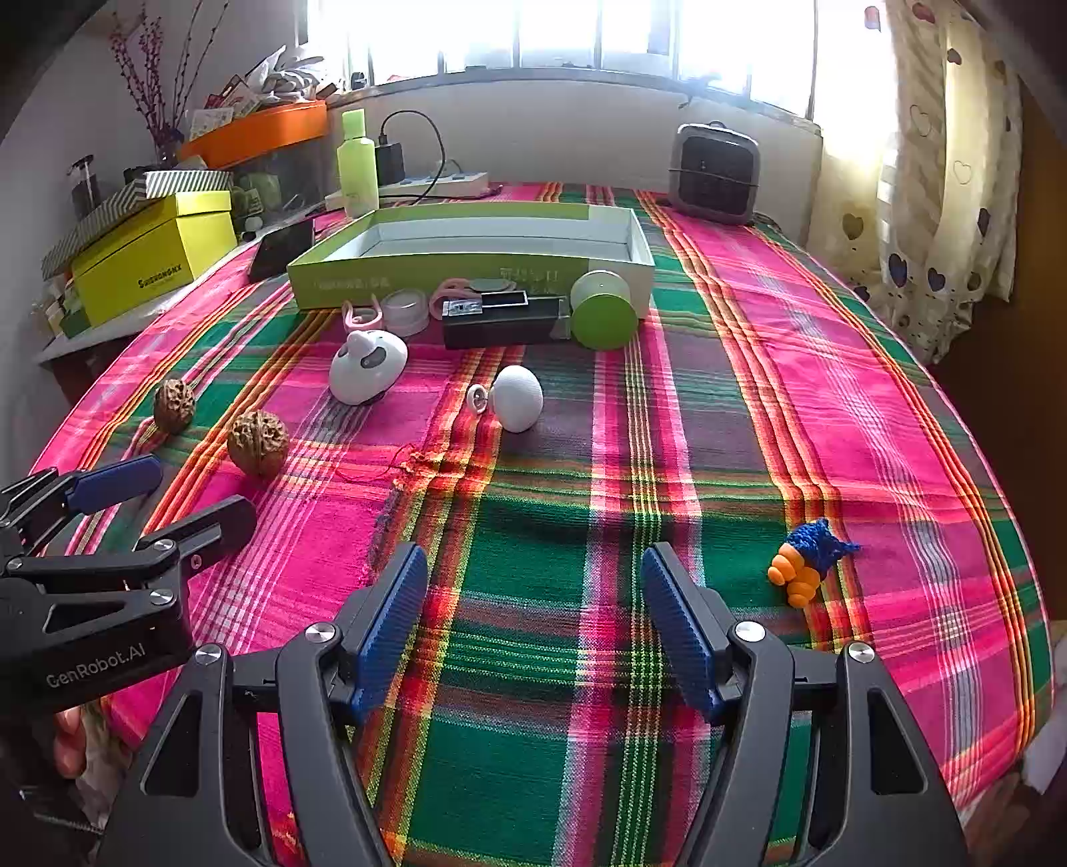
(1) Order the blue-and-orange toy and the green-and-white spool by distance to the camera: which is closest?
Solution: the blue-and-orange toy
